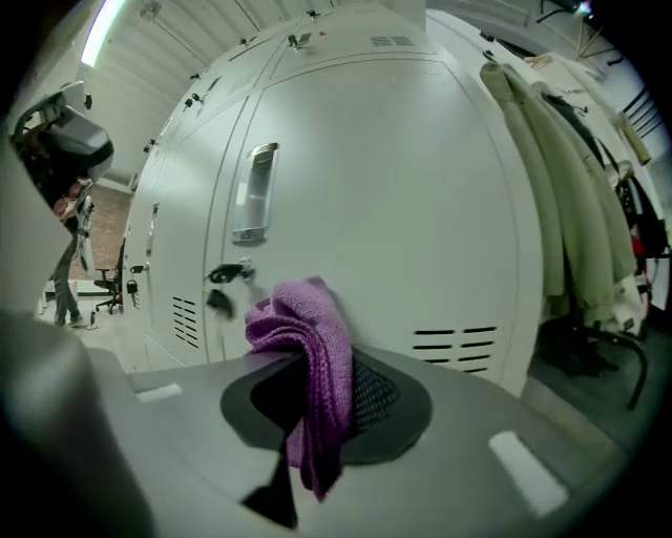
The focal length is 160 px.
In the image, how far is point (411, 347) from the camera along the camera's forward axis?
9.8 cm

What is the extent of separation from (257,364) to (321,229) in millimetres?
95

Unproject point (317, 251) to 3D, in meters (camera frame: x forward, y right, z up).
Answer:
(0.116, -0.013, 0.011)

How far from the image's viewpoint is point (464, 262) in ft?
0.298

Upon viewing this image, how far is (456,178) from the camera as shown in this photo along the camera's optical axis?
0.302 ft

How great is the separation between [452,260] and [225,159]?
257 mm

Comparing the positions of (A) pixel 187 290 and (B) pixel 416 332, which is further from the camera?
(A) pixel 187 290

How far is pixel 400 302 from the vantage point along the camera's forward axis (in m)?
0.101

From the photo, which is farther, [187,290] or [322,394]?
[187,290]

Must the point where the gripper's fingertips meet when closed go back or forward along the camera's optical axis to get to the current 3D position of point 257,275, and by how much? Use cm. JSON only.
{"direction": "forward", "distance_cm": 2.2}

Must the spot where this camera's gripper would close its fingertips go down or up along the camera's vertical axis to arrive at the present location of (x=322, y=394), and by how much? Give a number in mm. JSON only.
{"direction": "down", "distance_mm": 21}

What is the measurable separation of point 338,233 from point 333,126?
4.11 inches

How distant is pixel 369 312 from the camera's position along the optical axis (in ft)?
0.347

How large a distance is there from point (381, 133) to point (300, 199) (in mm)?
88

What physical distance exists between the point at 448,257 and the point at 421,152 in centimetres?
8.3

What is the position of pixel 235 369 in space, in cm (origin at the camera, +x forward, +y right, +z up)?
(6.0, -4.7, -4.8)

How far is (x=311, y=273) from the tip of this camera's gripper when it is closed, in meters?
0.050

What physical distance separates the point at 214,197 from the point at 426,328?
0.242 meters

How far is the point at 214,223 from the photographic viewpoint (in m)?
0.146

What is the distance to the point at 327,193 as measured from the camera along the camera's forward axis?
116 mm

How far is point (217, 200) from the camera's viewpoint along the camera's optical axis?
147mm

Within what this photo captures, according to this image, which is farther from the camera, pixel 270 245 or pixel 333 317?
pixel 270 245

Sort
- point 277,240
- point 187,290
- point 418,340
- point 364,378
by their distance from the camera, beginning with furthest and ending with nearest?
point 187,290
point 277,240
point 418,340
point 364,378

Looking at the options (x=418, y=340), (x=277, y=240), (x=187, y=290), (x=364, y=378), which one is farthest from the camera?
(x=187, y=290)

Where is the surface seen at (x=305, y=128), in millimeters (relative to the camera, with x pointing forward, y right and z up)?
(124, -29, 135)

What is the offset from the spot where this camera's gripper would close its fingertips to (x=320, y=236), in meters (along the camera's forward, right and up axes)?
(0.009, -0.004, 0.075)

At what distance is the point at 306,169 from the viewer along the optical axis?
12.1 centimetres
